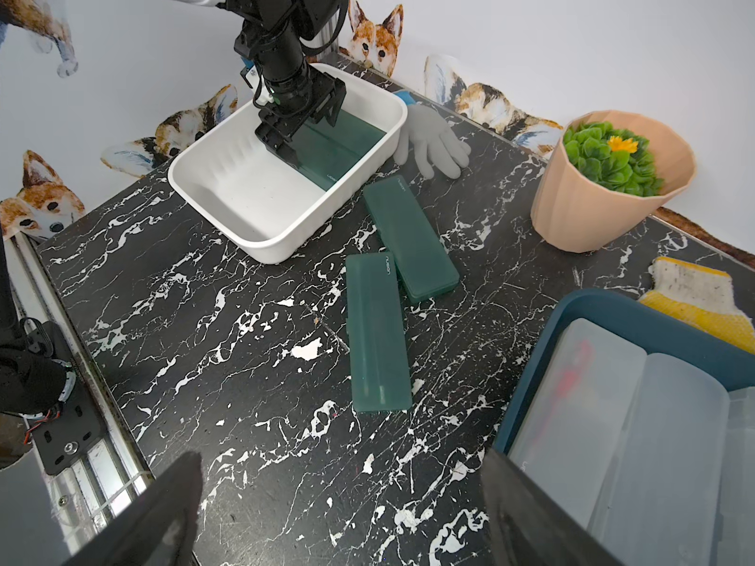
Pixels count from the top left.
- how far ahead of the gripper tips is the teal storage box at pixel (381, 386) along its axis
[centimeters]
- 21.7 cm
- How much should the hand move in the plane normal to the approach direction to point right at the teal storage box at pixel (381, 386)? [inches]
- right 1.7 in, then down 6.7 in
